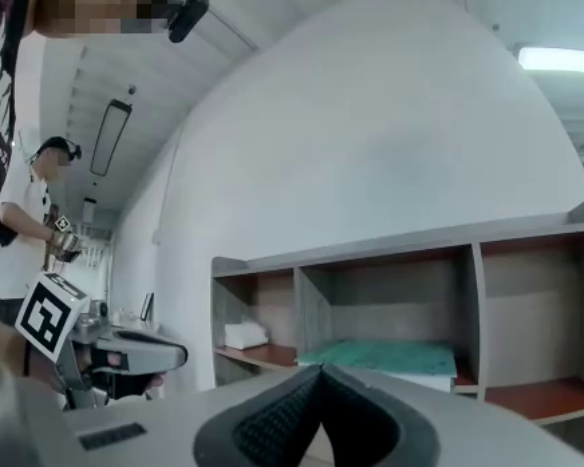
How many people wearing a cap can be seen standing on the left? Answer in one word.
One

How far does the spot at (390, 357) lie from the point of view of this shot (m)?
about 0.266 meters

Distance of pixel (438, 218) from camera < 0.2 meters? True or false?
false

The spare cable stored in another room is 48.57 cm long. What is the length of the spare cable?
48.57 cm

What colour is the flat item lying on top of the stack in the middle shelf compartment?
Teal green

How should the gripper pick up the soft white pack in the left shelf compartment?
Close the jaws gently around its sides so it doesn't get crushed.

In this picture, how far from the camera is pixel (153, 157) (m)?
about 2.255 meters

